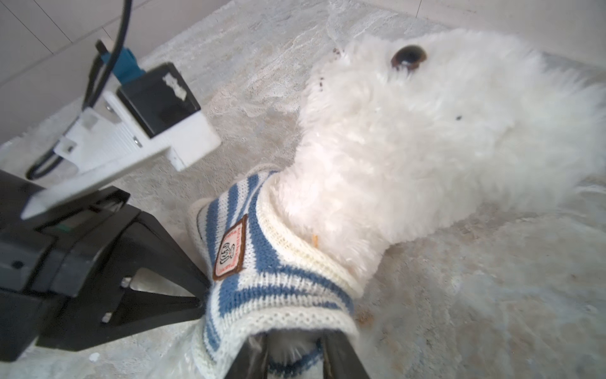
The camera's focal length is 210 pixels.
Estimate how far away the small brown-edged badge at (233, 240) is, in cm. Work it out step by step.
True size ≈ 2.9 cm
Endpoints: (226, 277), (238, 221)
Apparent size = √((238 - 226)² + (277 - 221)²) = 57 px
Distance from the camera = focal length · true size / apparent size = 210 · 2.9 / 57 = 10.7 cm
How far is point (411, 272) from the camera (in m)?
0.182
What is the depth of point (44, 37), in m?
0.376
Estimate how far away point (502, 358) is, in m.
0.150
